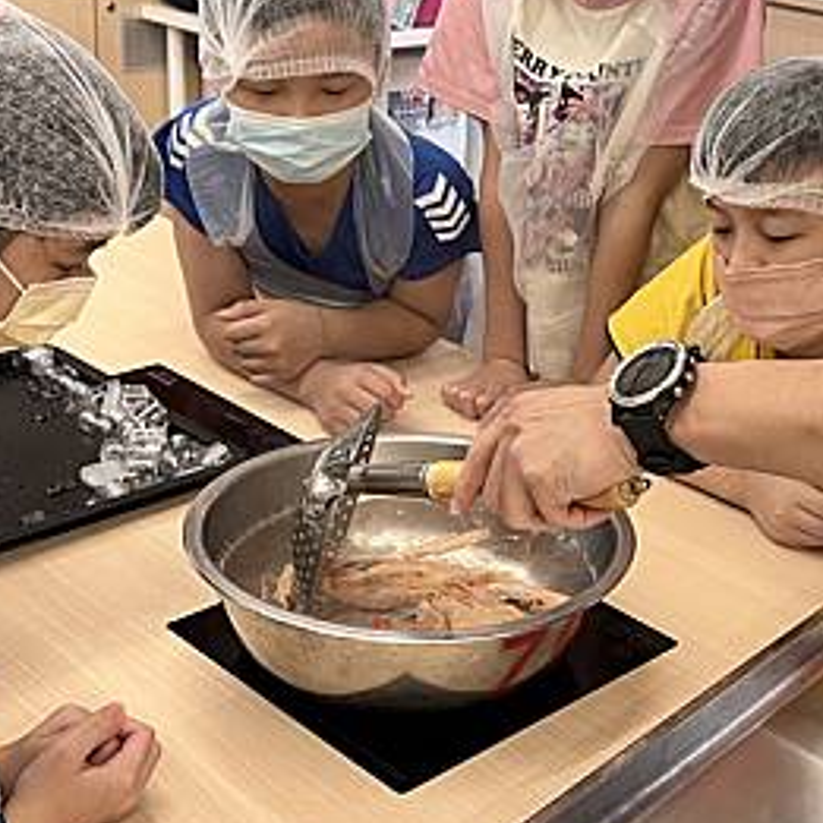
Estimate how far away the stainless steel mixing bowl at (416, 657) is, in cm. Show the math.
Edges: (182, 546), (636, 546)
True size ≈ 34.3 cm
Size in the image = 636 - 182 = 454 px
Focal length ≈ 1420 px
Depth = focal length * true size / size in the image = 1420 * 34.3 / 454 = 107.3 cm
